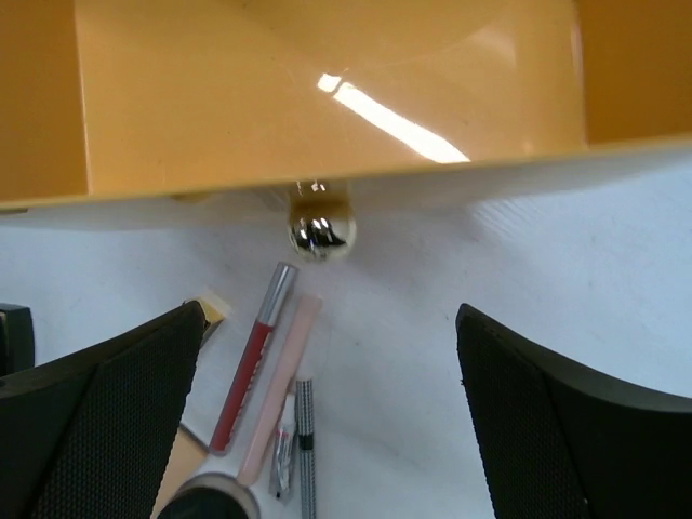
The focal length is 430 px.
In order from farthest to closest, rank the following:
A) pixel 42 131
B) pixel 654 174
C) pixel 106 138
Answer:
1. pixel 654 174
2. pixel 106 138
3. pixel 42 131

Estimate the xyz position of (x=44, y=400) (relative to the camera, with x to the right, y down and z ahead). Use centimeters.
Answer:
(-5.2, 2.3, 7.2)

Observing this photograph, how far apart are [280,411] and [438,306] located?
12.1 cm

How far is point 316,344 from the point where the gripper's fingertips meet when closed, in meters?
0.130

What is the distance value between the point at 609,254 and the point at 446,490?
181mm

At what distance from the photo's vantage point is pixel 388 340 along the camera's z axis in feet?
0.890

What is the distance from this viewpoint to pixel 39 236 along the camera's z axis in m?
0.286

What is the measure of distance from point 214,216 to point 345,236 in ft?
0.552

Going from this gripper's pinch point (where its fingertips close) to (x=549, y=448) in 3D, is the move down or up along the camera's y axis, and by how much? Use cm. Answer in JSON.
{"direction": "down", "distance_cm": 1.8}

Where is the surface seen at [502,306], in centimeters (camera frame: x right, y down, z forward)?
(9.8, 2.5, 26.5)

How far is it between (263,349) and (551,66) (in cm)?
21.4

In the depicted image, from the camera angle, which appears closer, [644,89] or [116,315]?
[644,89]

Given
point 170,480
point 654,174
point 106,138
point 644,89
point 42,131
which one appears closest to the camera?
point 644,89

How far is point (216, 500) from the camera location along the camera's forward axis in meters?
0.256

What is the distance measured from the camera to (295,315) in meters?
0.272

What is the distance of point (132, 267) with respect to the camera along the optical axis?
28.2 cm

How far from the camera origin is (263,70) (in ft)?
0.570

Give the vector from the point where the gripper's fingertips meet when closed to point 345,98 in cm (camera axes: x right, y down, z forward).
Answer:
(0.6, -8.4, 2.2)

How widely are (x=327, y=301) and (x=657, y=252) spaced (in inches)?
8.15

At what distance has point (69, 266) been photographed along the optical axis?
0.936 feet

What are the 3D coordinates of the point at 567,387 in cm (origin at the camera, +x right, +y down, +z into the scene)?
(4.1, 2.2, 7.8)

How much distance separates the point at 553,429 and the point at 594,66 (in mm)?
138

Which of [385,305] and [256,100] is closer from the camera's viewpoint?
[256,100]

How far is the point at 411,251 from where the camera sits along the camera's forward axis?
26.8 centimetres

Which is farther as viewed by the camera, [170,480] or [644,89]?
[170,480]

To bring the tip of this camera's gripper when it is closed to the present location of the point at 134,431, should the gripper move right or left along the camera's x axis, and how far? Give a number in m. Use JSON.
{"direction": "left", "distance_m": 0.045}

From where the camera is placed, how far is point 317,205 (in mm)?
132
